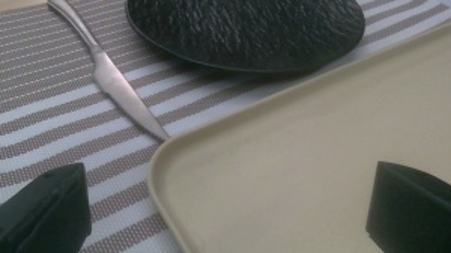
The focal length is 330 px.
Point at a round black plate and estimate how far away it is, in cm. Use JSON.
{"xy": [256, 24], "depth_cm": 29.3}
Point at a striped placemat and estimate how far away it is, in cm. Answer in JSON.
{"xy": [50, 124], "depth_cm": 21.8}
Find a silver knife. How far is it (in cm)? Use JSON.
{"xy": [111, 82], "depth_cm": 24.4}
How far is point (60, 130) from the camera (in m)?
0.21
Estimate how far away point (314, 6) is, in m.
0.31
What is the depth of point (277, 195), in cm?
18.6
